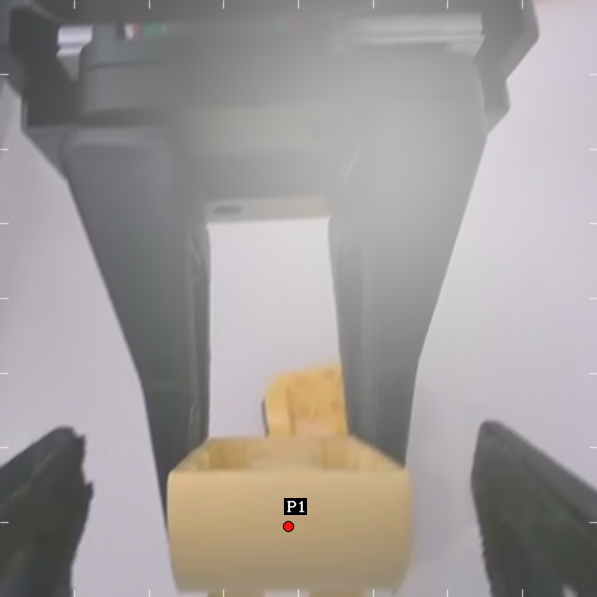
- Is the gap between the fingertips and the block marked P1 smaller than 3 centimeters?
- Yes.
